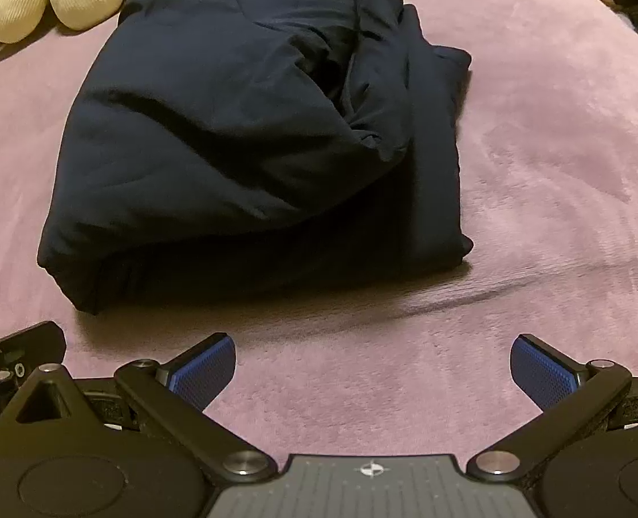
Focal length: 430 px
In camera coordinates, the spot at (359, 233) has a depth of 0.216 m.
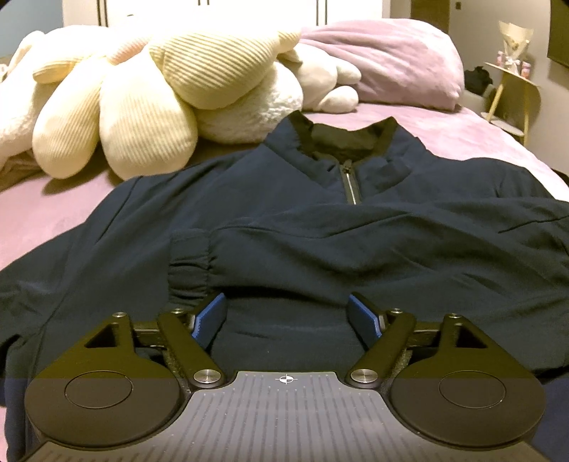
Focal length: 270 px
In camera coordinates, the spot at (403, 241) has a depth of 0.172 m.
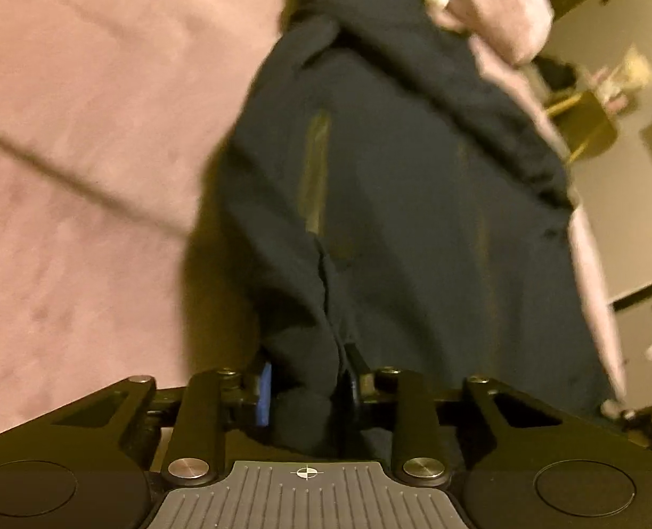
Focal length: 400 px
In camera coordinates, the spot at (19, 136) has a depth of 0.159 m.
